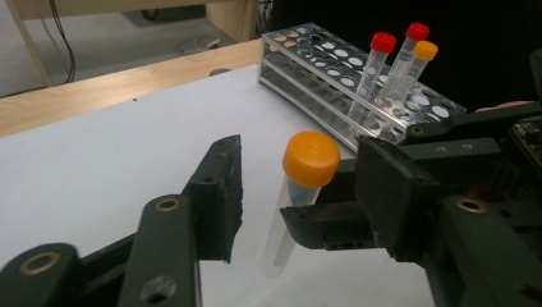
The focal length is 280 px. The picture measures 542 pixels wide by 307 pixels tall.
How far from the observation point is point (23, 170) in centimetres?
25.6

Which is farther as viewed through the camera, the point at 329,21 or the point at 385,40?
the point at 329,21

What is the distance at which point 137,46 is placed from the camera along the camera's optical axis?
1747 millimetres

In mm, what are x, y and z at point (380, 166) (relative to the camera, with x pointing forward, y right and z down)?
(81, 32, 4)

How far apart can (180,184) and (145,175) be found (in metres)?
0.037

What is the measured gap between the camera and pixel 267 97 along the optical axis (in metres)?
0.395

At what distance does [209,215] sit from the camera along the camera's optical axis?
0.076 metres

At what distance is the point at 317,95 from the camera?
1.116ft

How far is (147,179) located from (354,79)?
0.249 metres

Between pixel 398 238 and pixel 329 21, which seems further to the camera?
pixel 329 21

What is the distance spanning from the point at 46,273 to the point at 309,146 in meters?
0.085

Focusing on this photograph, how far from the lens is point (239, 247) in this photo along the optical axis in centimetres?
23.8

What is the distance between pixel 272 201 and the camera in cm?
27.5

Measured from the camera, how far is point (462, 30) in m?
0.649

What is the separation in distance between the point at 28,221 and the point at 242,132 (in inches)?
8.43

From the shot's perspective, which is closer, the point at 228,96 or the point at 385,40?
the point at 385,40

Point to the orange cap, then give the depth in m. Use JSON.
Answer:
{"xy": [311, 157], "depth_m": 0.105}

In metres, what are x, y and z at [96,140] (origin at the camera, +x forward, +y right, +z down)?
(0.295, -0.187, -0.014)
